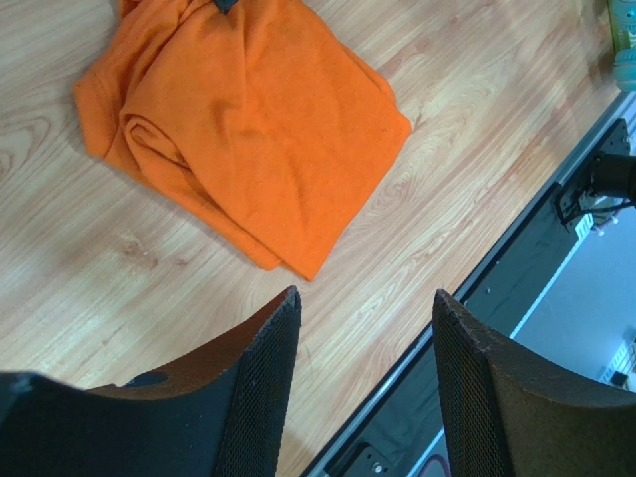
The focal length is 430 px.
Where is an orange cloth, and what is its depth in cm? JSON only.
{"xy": [238, 112], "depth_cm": 30.8}
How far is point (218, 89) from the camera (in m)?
0.299
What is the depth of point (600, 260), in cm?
73.8
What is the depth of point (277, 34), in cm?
31.7
